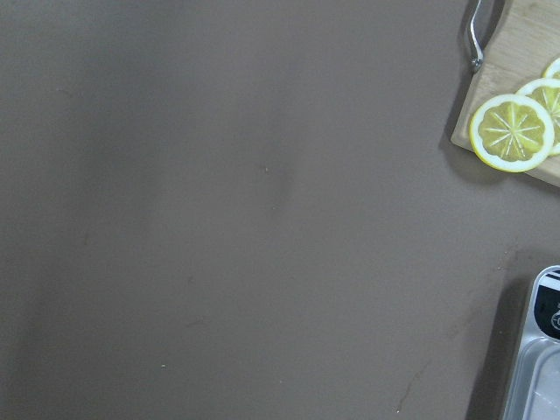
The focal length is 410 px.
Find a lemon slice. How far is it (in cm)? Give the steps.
Pixel: (512, 129)
Endpoints: (511, 94), (511, 171)
Size in the image = 171 - 94 = 77 px
Actual size ≈ 5.6 cm
Depth = focal length * actual size / size in the image = 410 * 5.6 / 77 = 29.8 cm
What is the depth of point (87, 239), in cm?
30.0
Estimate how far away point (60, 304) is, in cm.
29.4
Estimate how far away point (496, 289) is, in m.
0.301
